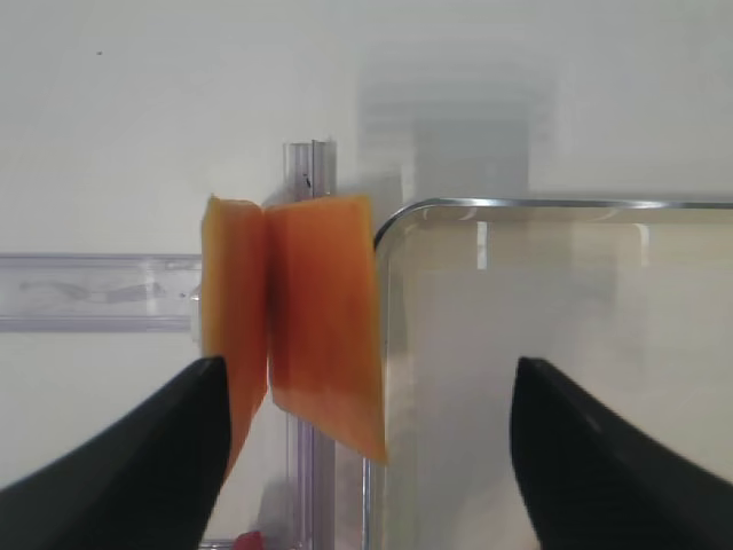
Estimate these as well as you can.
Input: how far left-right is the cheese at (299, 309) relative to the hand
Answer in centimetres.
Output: Compared with the fingertips, the cheese at (299, 309) sits off to the side by 2.5 centimetres left.
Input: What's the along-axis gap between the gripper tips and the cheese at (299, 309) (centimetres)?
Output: Ignoring sideways offset, the cheese at (299, 309) is ahead of the fingertips along the gripper's pointing direction by 7.6 centimetres.
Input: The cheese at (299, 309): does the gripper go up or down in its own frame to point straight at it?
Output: In the gripper's own frame, pointing straight at the cheese at (299, 309) requires the gripper to move down.
